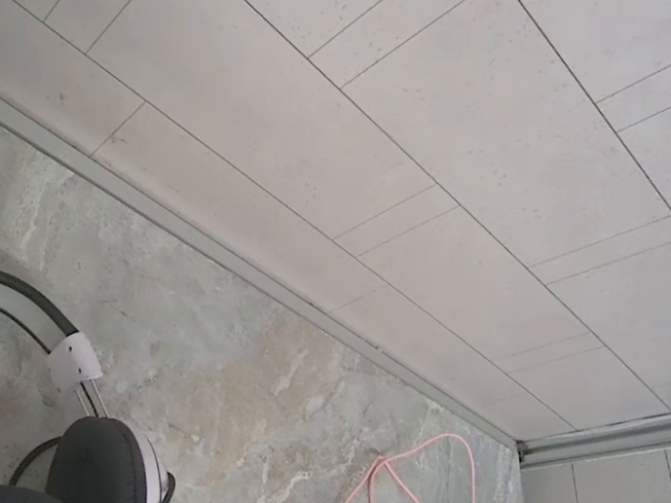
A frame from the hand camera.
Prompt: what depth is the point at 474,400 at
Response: Close to 0.956 m.

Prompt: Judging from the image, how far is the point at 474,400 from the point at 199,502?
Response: Estimated: 0.530 m.

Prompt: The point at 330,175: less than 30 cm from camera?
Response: No

